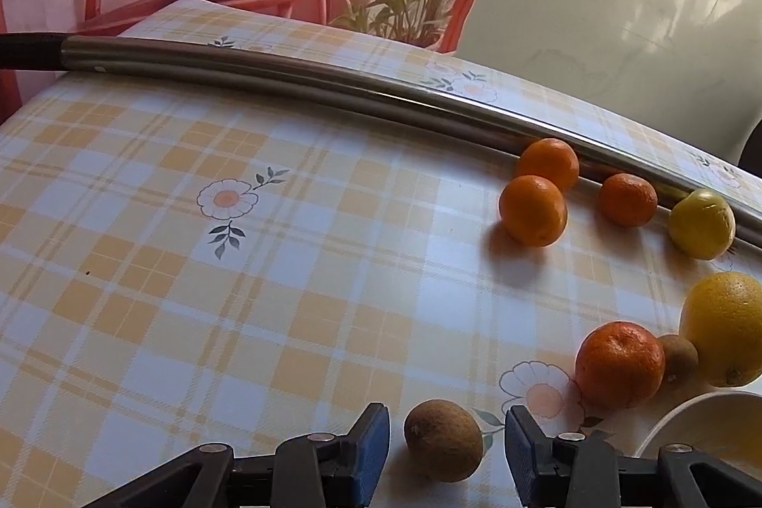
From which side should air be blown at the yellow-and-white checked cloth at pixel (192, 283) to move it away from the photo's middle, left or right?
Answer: right
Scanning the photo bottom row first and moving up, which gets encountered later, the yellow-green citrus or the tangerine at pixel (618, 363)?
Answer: the yellow-green citrus
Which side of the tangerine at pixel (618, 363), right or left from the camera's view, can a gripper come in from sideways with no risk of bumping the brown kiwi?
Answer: right
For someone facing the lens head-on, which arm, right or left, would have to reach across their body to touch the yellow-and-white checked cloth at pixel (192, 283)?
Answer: left
